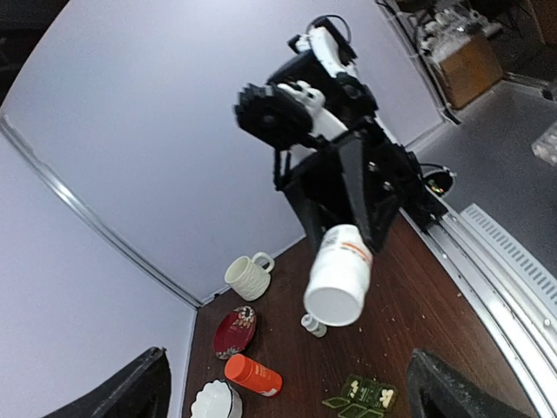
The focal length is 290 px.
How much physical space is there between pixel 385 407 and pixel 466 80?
32.21 inches

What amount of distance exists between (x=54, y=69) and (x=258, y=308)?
88.4cm

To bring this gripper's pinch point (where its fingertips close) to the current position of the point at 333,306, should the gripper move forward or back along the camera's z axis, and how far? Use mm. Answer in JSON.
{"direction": "forward", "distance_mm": 47}

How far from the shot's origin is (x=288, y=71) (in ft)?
0.82

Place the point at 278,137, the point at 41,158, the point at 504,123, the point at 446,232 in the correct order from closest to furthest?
the point at 278,137
the point at 446,232
the point at 504,123
the point at 41,158

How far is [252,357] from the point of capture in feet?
2.01

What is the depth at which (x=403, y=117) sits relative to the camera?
73.3 cm

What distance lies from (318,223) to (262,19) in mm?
614

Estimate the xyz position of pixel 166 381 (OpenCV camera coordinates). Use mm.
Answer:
(-45, 61, 92)

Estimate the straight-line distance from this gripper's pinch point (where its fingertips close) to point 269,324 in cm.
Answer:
60.1

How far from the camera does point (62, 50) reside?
21.67 inches

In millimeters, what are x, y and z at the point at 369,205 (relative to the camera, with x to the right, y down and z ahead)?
(52, -8, 179)

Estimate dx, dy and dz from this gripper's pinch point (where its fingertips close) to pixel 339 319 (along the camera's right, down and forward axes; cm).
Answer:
(2.6, -0.1, 5.0)

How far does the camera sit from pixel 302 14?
23.15 inches

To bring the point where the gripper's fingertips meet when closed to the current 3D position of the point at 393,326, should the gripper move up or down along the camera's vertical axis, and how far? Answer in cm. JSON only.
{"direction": "down", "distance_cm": 12.9}

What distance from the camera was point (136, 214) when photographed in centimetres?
82.0

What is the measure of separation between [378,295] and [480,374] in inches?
9.75

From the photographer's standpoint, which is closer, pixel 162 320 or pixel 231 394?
pixel 231 394

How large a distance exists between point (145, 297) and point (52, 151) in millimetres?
548

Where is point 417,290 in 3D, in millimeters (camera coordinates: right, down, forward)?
(228, 126, 466)

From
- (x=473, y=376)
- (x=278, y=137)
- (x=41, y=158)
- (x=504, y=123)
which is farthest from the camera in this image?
(x=41, y=158)

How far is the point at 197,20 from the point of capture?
22.57 inches

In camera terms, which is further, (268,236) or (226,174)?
(268,236)

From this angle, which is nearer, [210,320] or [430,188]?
[430,188]

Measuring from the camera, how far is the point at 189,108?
2.243 feet

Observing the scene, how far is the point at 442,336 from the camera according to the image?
1.234ft

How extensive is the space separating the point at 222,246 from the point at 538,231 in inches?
32.27
